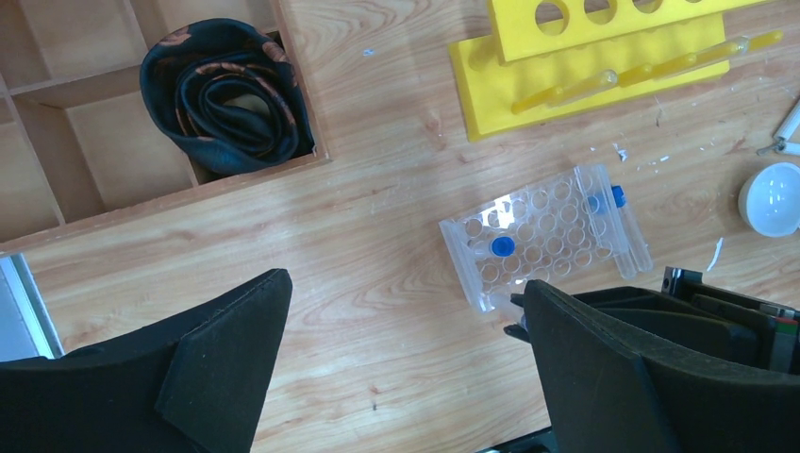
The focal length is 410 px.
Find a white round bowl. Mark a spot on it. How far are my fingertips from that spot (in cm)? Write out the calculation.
Where the fingertips would meet: at (405, 281), depth ~ 14.9 cm
White round bowl: at (771, 191), depth ~ 35.9 cm
Ahead = object depth - fingertip depth = 35.9 - 14.9 = 21.0 cm
Right of the fingertips ~ 32.6 cm
Down from the fingertips ~ -5.4 cm
Distance = sqrt(ahead**2 + right**2 + down**2) = sqrt(21.0**2 + 32.6**2 + (-5.4)**2) = 39.2 cm
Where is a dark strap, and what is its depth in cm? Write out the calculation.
Pixel: (221, 92)
Edges: (153, 121), (293, 74)
Span in the image = sqrt((293 - 153)**2 + (121 - 74)**2) = 148 px
Actual span ~ 8.5 cm
Distance = focal length * actual span / span in the image = 410 * 8.5 / 148 = 23.5 cm
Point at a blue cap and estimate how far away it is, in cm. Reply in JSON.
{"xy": [504, 245], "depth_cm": 25.9}
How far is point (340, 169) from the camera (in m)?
0.322
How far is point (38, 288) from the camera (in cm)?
30.1
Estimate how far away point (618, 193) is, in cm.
34.5
